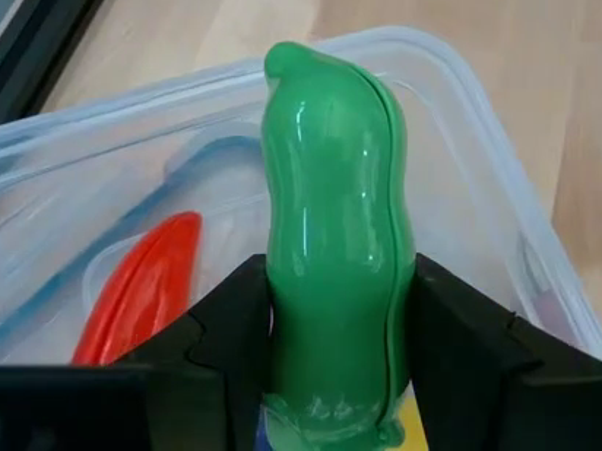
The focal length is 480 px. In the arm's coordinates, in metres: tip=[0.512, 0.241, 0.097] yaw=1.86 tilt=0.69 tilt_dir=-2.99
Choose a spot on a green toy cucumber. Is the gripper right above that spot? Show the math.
Green toy cucumber: pixel (341, 245)
Where the gripper would land: (336, 275)
Offset right in the image ≈ -0.005 m
Offset up in the image ≈ 0.000 m
Image right, in the arm's axes = (cos(yaw), sin(yaw)) = (cos(1.86), sin(1.86)) = (-0.285, 0.958)
Image up, in the arm's axes = (-sin(yaw), cos(yaw)) = (-0.958, -0.285)
Move = offset right · image right + offset up · image up = -0.005 · (-0.285, 0.958) + 0.000 · (-0.958, -0.285) = (0.001, -0.005) m
Goal = tip + move = (0.512, 0.241) + (0.001, -0.005) = (0.513, 0.236) m
Distance to move = √(0.001² + (-0.005)²) = 0.005 m
Lined up (within 0.02 m)? 0.005 < 0.02, so yes
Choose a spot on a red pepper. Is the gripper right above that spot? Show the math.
Red pepper: pixel (143, 297)
Where the gripper would land: (336, 275)
Offset right in the image ≈ -0.054 m
Offset up in the image ≈ 0.001 m
Image right, in the arm's axes = (cos(yaw), sin(yaw)) = (cos(1.86), sin(1.86)) = (-0.285, 0.958)
Image up, in the arm's axes = (-sin(yaw), cos(yaw)) = (-0.958, -0.285)
Move = offset right · image right + offset up · image up = -0.054 · (-0.285, 0.958) + 0.001 · (-0.958, -0.285) = (0.014, -0.052) m
Goal = tip + move = (0.512, 0.241) + (0.014, -0.052) = (0.526, 0.189) m
Distance to move = √(0.014² + (-0.052)²) = 0.054 m
Lined up (within 0.02 m)? 0.054 ≥ 0.02, so no
